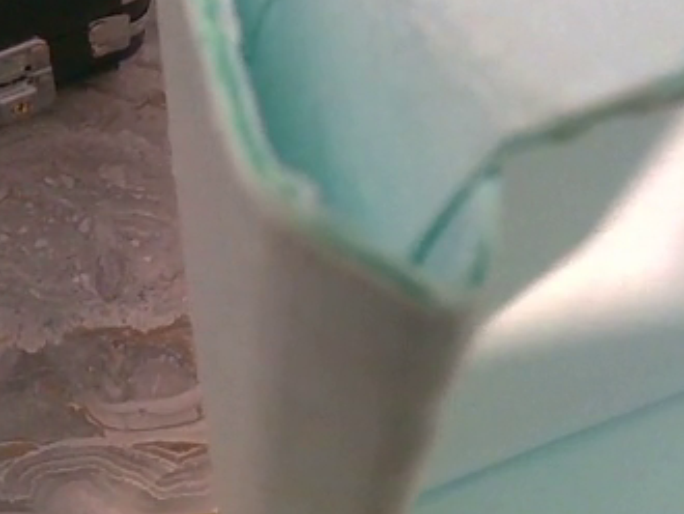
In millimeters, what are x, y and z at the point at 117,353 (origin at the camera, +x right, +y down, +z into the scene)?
(-75, 32, 264)

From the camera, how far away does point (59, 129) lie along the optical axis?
28.0 cm

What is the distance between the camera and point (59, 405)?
0.26 m

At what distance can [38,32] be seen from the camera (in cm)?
23.2

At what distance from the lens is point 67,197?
0.27 m

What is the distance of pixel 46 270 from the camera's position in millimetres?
265

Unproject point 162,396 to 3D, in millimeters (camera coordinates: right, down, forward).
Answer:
(-59, 46, 265)

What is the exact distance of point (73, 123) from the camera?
28.2 cm

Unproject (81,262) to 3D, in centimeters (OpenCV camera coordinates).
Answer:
(-8.8, 0.2, 26.9)

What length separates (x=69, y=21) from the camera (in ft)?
0.77

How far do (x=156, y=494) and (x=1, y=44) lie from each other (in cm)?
14.6

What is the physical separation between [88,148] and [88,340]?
0.07 metres

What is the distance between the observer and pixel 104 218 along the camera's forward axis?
27.5 cm

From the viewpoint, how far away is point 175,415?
0.26 m
